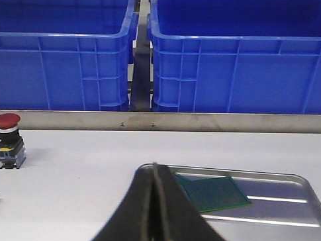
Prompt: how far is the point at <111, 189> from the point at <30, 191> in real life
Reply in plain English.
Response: approx 0.107 m

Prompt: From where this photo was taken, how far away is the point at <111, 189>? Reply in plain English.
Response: That's 0.448 m.

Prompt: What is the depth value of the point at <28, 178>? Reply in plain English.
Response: Close to 0.463 m.

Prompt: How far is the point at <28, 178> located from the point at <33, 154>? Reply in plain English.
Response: I get 0.067 m.

